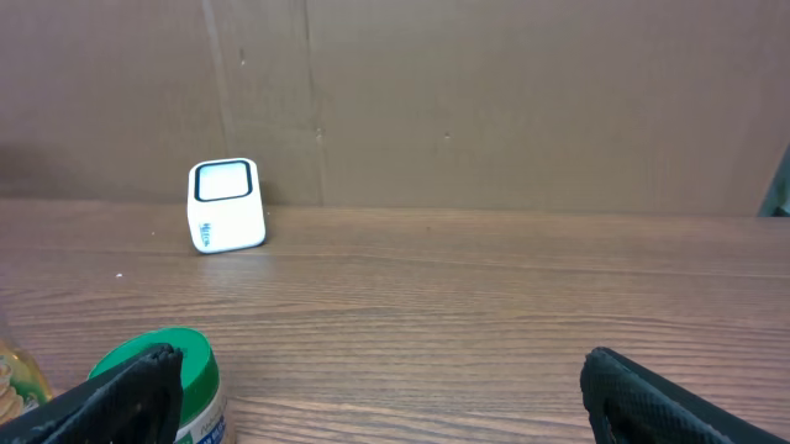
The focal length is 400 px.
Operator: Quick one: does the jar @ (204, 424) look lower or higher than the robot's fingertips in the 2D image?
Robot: Lower
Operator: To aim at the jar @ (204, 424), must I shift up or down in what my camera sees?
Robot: Down
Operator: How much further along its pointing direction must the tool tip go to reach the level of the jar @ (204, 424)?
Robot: Approximately 8.8cm
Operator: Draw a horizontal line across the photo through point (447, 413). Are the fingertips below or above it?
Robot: Above
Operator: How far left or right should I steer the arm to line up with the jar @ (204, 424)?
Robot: 10.9cm to the left
